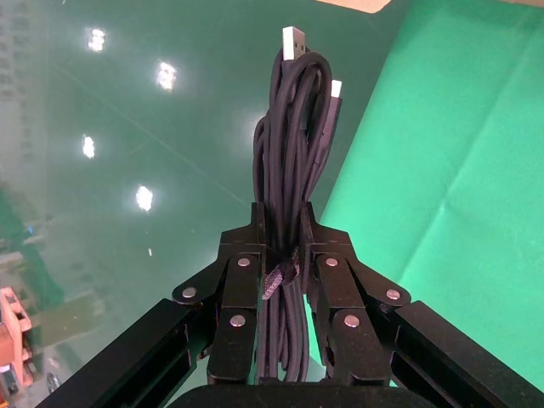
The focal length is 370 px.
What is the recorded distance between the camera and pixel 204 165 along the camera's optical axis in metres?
0.58

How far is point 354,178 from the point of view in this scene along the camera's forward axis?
1.409ft

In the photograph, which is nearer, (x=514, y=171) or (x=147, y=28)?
(x=514, y=171)

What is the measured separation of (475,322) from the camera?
0.38 metres

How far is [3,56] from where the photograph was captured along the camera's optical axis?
3.221 feet

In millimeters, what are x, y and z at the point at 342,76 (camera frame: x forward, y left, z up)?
(411, -77, 140)

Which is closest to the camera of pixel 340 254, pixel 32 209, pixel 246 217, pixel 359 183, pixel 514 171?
pixel 340 254

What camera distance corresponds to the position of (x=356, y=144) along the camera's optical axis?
16.47 inches

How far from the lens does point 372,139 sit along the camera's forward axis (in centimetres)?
40.5

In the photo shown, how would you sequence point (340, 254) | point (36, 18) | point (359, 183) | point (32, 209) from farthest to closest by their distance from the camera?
point (32, 209)
point (36, 18)
point (359, 183)
point (340, 254)

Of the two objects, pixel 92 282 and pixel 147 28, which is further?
pixel 92 282

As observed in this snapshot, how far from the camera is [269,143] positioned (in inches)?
5.94

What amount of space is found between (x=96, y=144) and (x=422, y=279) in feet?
2.25

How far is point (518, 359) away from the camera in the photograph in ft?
1.19

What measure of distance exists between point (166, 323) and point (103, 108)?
738 millimetres

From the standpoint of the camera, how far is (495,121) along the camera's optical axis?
33.4 cm

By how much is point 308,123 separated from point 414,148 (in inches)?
10.36

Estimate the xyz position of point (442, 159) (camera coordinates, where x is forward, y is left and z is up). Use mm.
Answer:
(367, -167, 44)

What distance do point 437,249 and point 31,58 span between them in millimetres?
986

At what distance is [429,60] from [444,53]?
0.044ft

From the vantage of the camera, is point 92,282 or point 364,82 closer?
point 364,82

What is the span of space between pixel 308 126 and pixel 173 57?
1.598 ft

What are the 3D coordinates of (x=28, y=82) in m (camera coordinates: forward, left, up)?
(0.923, 0.621, 0.312)
